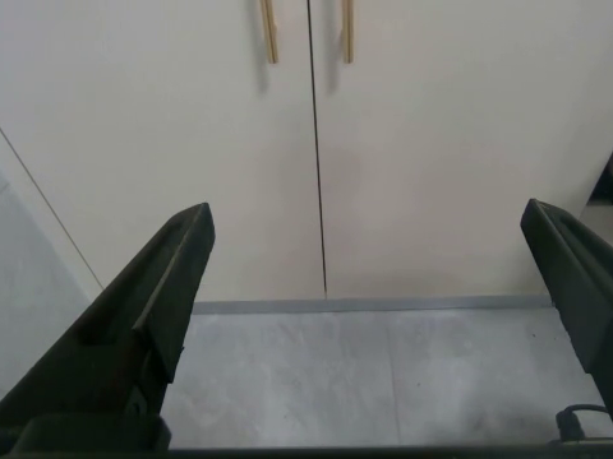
Input: please estimate depth for the cabinet doors at [316, 140]
Output: 52.5 cm
Input: What is the distance between the camera and point [230, 83]?
Output: 47.8 cm
Input: Work out how far point [589, 50] is from the camera's viewpoint.
Output: 43.2 cm
Input: Give the depth of point [383, 274] relative to the camera.
Output: 70.0 cm
Input: How far is point [202, 191] from me, looking through this camera?
Output: 58.8 cm
Input: Which of point [519, 269] or point [257, 115] is the shorter distance from the camera?
Output: Point [257, 115]
Input: Distance of point [106, 174] from the lens?
Output: 57.6 cm
Input: how far is it point [589, 50] to the cabinet doors at [316, 140]
Output: 32.5 cm
